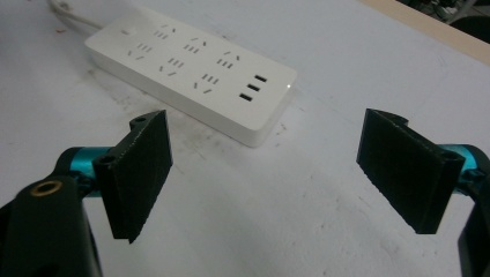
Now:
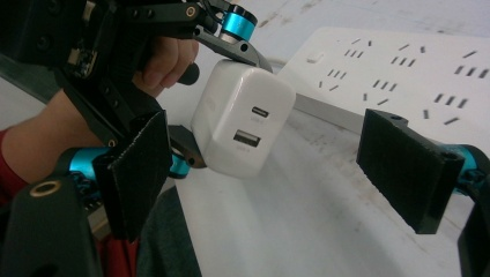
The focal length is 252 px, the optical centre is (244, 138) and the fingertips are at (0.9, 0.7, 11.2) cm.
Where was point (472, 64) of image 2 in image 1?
[226, 59]
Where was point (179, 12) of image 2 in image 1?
out of view
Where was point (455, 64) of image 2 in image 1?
[219, 57]
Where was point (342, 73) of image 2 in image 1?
[148, 48]
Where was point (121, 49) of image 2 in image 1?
out of view
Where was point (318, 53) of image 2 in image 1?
[132, 27]
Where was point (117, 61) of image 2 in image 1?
out of view
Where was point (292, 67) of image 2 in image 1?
[107, 33]
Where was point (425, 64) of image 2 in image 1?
[204, 53]
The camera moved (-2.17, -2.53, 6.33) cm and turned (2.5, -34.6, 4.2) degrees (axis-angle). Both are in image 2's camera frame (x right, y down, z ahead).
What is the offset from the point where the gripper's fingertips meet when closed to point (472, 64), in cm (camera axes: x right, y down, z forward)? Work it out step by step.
In image 1: (226, 59)
Lens distortion: small
Without the rotation = (226, 59) rotated by (-2.5, 34.6, -4.2) degrees = (385, 56)
Disparity in x = 385 − 472 = -87 px
Pixels from centre = 385 − 244 = 141 px
Depth = (focal length × move right − pixels from centre × move ahead) ÷ disparity = (252 × (-2.17) − 141 × 6.33) ÷ (-87) = (-546.84 − 892.53) ÷ (-87) = -1439.37 ÷ (-87) = 16.5 cm
Right of the camera = (x − centre x) × depth ÷ focal length = (472 − 244) × 16.5 ÷ 252 = 14.9 cm
Down from the camera = (y − centre y) × depth ÷ focal length = (64 − 138) × 16.5 ÷ 252 = -4.8 cm
Offset = (right, down, depth) − fingertips = (14.9, -4.8, 16.5) − (0.9, 0.7, 11.2) = (14.0, -5.5, 5.3) cm
Would closing now pinch that exact spot? no
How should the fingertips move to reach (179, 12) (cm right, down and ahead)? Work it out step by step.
In image 1: out of view, so can't triangulate
Depth ≈ 12.9 cm
Right of the camera = (x − centre x) × depth ÷ focal length = (179 − 244) × 12.9 ÷ 252 = -3.3 cm
Down from the camera = (y − centre y) × depth ÷ focal length = (12 − 138) × 12.9 ÷ 252 = -6.5 cm
Offset = (right, down, depth) − fingertips = (-3.3, -6.5, 12.9) − (0.9, 0.7, 11.2) = (-4.2, -7.2, 1.7) cm
Would closing now pinch that exact spot? no
